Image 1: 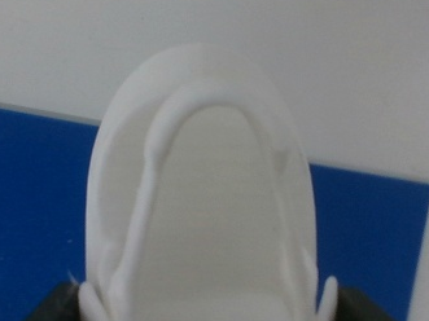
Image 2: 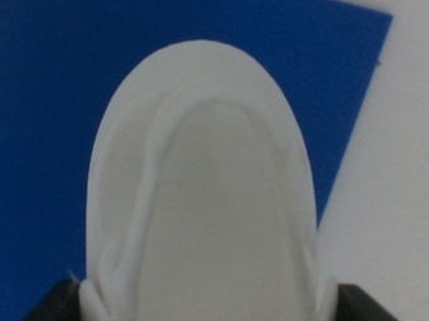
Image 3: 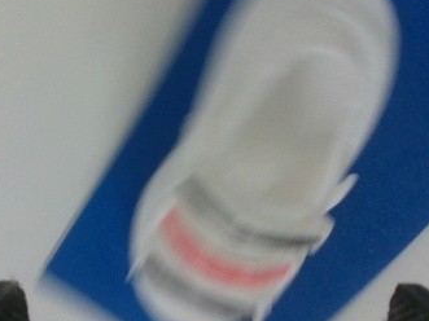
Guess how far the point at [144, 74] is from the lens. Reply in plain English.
As far as I can tell, the point at [144, 74] is 186 mm from the camera.
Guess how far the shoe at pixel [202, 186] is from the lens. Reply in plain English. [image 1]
The distance from the camera to the shoe at pixel [202, 186] comes out to 142 mm.
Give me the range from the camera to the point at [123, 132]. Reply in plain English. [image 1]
As far as I can tell, the point at [123, 132] is 170 mm from the camera.
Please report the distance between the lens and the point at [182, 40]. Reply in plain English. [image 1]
Seen from the camera, the point at [182, 40] lies at a depth of 189 mm.
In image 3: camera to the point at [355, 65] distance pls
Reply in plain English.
The estimated depth of the point at [355, 65] from the camera is 181 mm.
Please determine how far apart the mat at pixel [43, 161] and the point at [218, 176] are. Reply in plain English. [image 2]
The segment joining the mat at pixel [43, 161] and the point at [218, 176] has a length of 60 mm.
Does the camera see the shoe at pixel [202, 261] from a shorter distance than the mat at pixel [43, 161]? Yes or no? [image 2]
yes
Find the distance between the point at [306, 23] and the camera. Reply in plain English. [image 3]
The depth of the point at [306, 23] is 177 mm.
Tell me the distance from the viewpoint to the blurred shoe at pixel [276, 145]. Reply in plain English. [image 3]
The scene depth at the blurred shoe at pixel [276, 145] is 189 mm.
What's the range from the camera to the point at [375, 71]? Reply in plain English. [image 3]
The depth of the point at [375, 71] is 182 mm.
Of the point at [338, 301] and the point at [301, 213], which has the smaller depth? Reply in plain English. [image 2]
Of the point at [338, 301] and the point at [301, 213], the lower depth value goes to the point at [338, 301].
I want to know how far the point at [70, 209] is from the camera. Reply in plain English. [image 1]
The scene depth at the point at [70, 209] is 182 mm.
